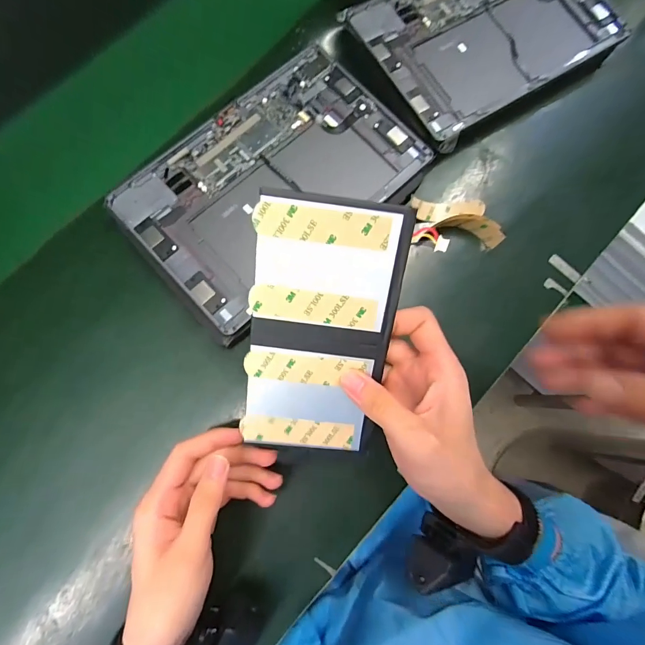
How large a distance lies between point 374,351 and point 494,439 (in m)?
0.96

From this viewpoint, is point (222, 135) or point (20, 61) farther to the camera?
point (20, 61)

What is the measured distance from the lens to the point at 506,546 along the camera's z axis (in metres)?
0.25

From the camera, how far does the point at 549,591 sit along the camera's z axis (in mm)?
273

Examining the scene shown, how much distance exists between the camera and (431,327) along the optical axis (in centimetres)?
24.7

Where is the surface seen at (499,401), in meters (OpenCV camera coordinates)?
(0.487, 0.216, 1.015)

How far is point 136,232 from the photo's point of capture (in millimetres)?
319

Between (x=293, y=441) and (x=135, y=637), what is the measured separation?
5.80 inches

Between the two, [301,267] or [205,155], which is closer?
[301,267]

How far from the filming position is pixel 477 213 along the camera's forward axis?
359mm

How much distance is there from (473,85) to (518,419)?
85.8 cm

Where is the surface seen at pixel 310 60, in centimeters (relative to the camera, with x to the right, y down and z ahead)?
(-1.2, -25.7, 36.2)

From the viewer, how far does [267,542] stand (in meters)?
0.31

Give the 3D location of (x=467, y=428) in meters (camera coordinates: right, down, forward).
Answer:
(0.093, 0.068, 0.237)

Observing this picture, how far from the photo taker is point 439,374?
0.24 meters

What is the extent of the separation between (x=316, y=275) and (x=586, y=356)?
172 millimetres

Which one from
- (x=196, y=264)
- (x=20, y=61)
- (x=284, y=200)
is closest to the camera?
(x=284, y=200)

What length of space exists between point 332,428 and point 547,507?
20.3 cm

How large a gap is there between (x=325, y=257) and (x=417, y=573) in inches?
8.93

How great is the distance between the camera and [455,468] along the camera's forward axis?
227 millimetres

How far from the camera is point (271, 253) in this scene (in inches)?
8.63

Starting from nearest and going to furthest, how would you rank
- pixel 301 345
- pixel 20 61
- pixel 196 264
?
pixel 301 345 < pixel 196 264 < pixel 20 61

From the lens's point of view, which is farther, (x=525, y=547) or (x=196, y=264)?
(x=196, y=264)
